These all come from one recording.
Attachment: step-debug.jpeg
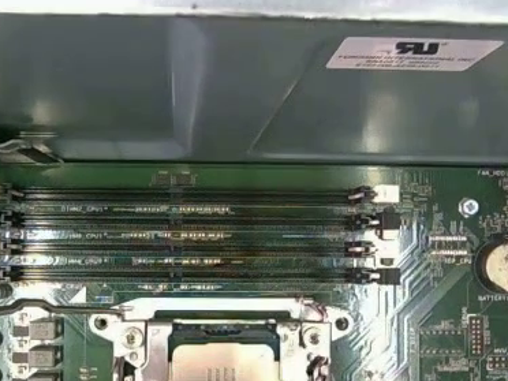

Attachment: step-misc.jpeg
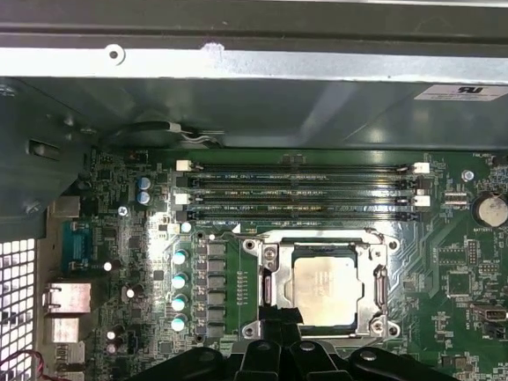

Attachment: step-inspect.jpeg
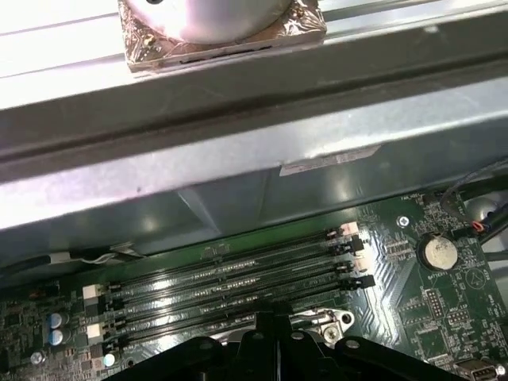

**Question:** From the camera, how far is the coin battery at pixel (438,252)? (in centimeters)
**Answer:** 19.0

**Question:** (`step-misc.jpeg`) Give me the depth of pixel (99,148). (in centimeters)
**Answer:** 23.1

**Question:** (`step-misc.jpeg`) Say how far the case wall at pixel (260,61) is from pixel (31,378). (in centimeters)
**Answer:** 20.9

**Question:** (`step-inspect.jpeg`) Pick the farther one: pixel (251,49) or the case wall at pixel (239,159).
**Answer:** pixel (251,49)

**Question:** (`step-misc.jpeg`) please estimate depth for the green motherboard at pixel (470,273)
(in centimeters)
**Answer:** 23.2

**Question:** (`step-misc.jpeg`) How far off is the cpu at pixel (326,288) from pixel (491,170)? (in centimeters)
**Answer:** 14.0

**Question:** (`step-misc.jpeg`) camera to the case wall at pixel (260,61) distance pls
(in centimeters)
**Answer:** 8.2

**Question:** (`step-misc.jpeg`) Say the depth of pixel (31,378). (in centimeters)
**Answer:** 18.8

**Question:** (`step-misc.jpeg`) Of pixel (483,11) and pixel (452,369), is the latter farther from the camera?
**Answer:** Yes.

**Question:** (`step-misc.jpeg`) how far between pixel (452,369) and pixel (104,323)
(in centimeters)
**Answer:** 23.3

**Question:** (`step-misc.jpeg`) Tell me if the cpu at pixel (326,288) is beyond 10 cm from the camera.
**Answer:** Yes.

